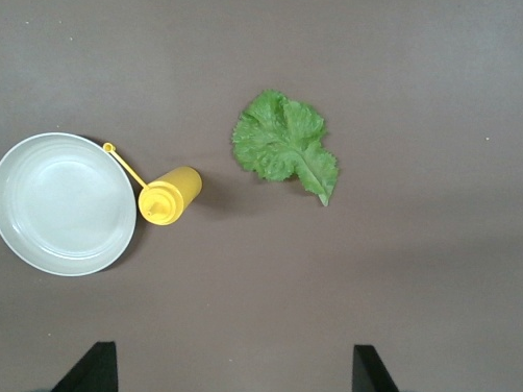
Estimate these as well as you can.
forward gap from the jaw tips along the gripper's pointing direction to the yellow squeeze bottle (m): 0.250
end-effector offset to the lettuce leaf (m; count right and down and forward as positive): [+0.034, -0.115, +0.384]
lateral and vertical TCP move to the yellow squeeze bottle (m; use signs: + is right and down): [-0.087, -0.041]
